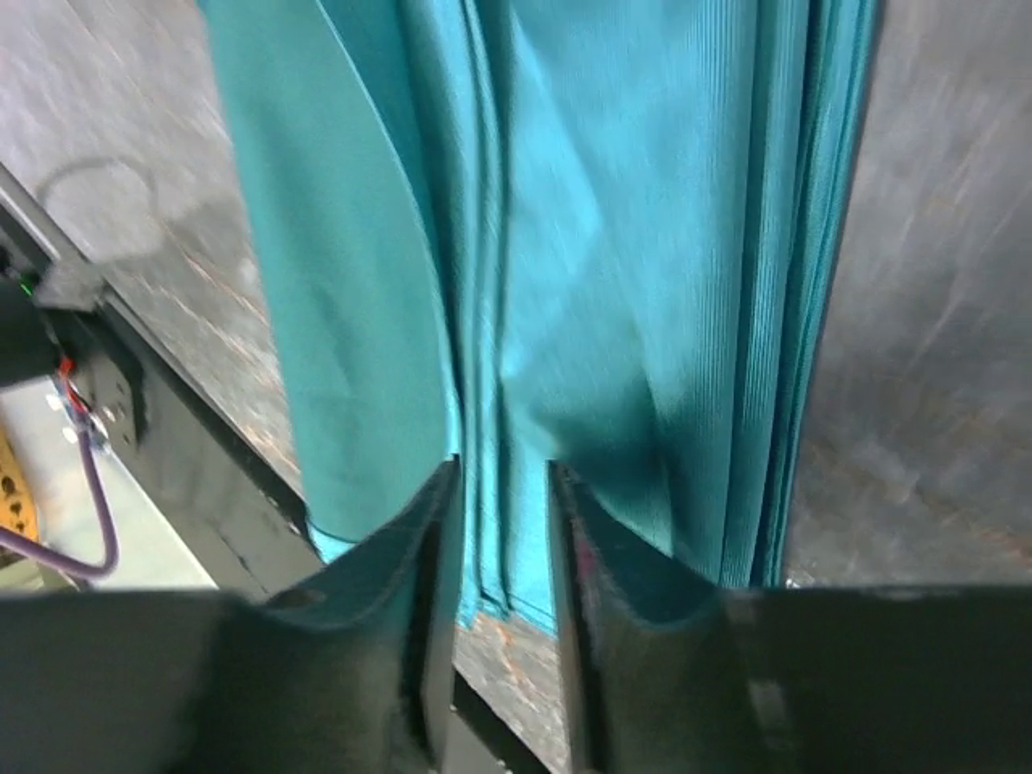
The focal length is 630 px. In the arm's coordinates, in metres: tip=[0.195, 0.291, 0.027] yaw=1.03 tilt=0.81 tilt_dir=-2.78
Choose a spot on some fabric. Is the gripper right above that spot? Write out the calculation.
Fabric: at (545, 224)
Spot straight below the gripper: (541, 454)
Error right in the picture ≈ -0.001 m
Error up in the picture ≈ 0.056 m
Picture right, in the arm's axes = (cos(yaw), sin(yaw)) = (cos(1.03), sin(1.03)) = (0.515, 0.857)
Picture up, in the arm's axes = (-sin(yaw), cos(yaw)) = (-0.857, 0.515)
Move = error right × picture right + error up × picture up = -0.001 × (0.515, 0.857) + 0.056 × (-0.857, 0.515) = (-0.049, 0.028) m
New position = tip + move = (0.195, 0.291) + (-0.049, 0.028) = (0.146, 0.319) m
Distance to move = √((-0.049)² + 0.028²) = 0.056 m
Lined up (within 0.02 m)? 0.056 ≥ 0.02, so no
